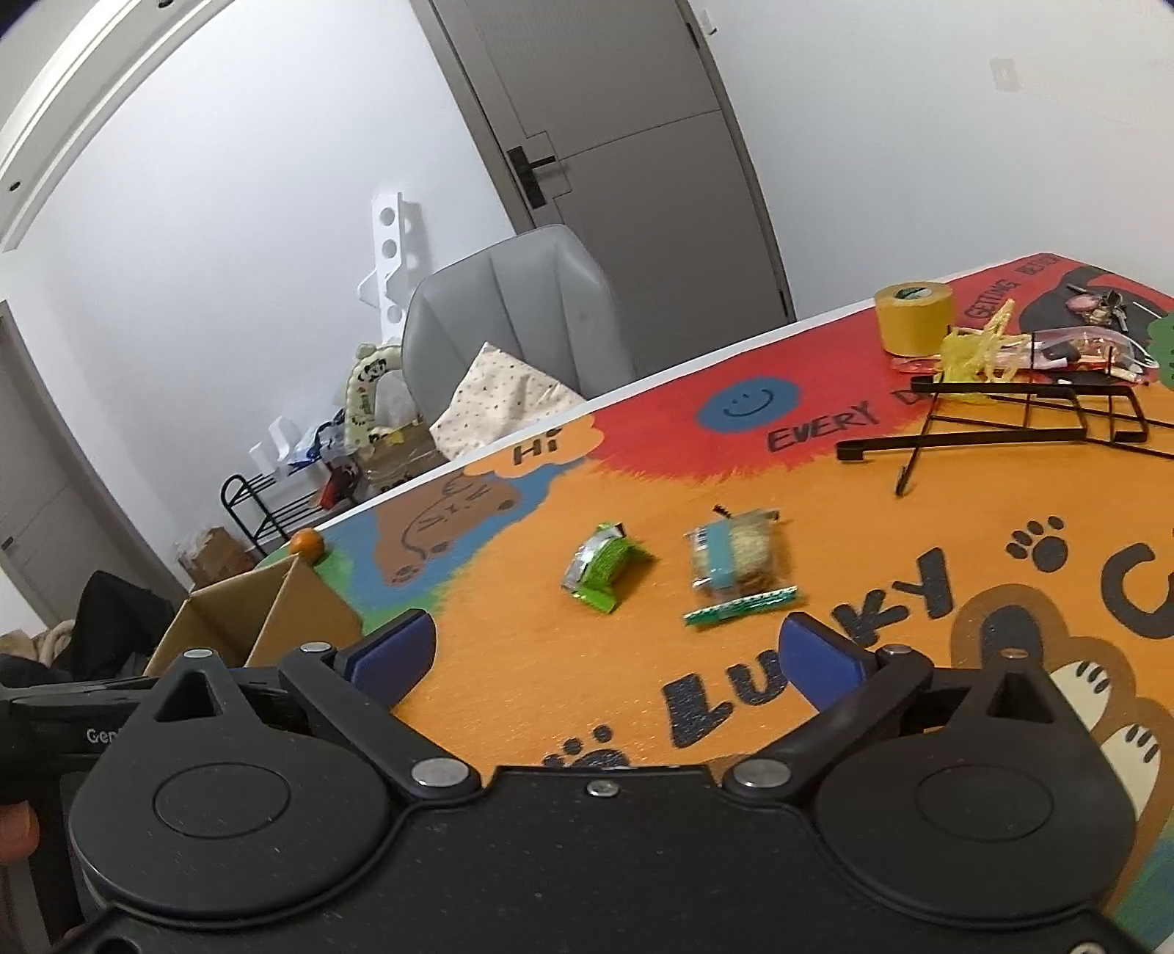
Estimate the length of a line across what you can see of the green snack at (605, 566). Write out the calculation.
True span ~ 5.0 cm
Opposite edges: (581, 600), (627, 537)
Apparent span = sqrt((627 - 581)**2 + (600 - 537)**2) = 78 px
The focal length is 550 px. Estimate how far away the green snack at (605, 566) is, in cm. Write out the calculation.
Depth = focal length * true span / apparent span = 550 * 5.0 / 78 = 35.3 cm
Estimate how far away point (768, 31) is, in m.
1.024
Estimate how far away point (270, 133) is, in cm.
143.8
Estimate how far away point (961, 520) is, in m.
0.283
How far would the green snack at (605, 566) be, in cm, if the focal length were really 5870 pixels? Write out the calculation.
Depth = focal length * true span / apparent span = 5870 * 5.0 / 78 = 376.3 cm
